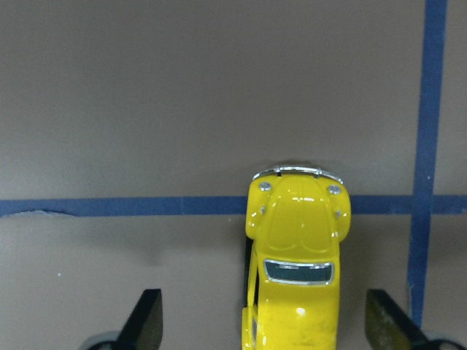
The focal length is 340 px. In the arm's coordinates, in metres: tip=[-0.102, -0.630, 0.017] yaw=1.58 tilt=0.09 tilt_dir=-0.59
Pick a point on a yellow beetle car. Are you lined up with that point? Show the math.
Yellow beetle car: pixel (299, 204)
Where the gripper would land: (261, 297)
Offset right in the picture ≈ 0.014 m
Offset up in the picture ≈ 0.048 m
Picture right, in the arm's axes = (cos(yaw), sin(yaw)) = (cos(1.58), sin(1.58)) = (-0.009, 1.000)
Picture up, in the arm's axes = (-sin(yaw), cos(yaw)) = (-1.000, -0.009)
Move = offset right · picture right + offset up · picture up = 0.014 · (-0.009, 1.000) + 0.048 · (-1.000, -0.009) = (-0.048, 0.014) m
New position = tip + move = (-0.102, -0.630) + (-0.048, 0.014) = (-0.150, -0.616) m
Length of the move = √((-0.048)² + 0.014²) = 0.050 m
Lined up (within 0.02 m)? 0.050 ≥ 0.02, so no
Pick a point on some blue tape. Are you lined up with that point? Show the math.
Blue tape: pixel (428, 138)
Where the gripper would land: (261, 297)
Offset right in the picture ≈ 0.081 m
Offset up in the picture ≈ 0.073 m
Picture right, in the arm's axes = (cos(yaw), sin(yaw)) = (cos(1.58), sin(1.58)) = (-0.009, 1.000)
Picture up, in the arm's axes = (-sin(yaw), cos(yaw)) = (-1.000, -0.009)
Move = offset right · picture right + offset up · picture up = 0.081 · (-0.009, 1.000) + 0.073 · (-1.000, -0.009) = (-0.074, 0.080) m
New position = tip + move = (-0.102, -0.630) + (-0.074, 0.080) = (-0.176, -0.550) m
Length of the move = √((-0.074)² + 0.080²) = 0.109 m
Lined up (within 0.02 m)? 0.109 ≥ 0.02, so no
